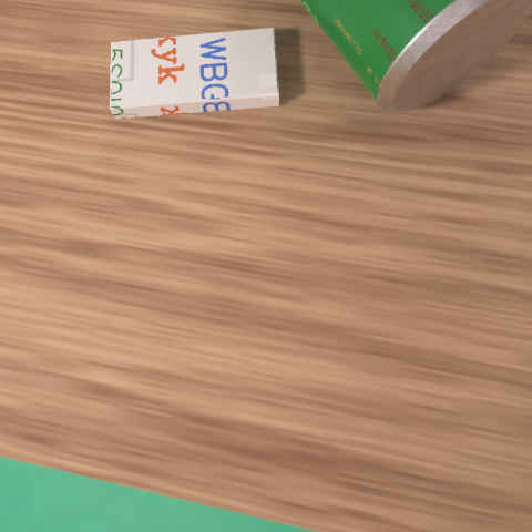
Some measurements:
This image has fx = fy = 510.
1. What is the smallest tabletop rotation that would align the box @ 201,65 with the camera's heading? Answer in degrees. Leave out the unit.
87
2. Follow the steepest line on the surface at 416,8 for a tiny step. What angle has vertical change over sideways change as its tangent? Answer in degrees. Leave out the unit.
40
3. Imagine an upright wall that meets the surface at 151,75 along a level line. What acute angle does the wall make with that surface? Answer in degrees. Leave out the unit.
90
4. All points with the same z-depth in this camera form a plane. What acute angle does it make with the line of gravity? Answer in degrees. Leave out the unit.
76
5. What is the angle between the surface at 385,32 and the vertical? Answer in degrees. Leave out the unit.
30
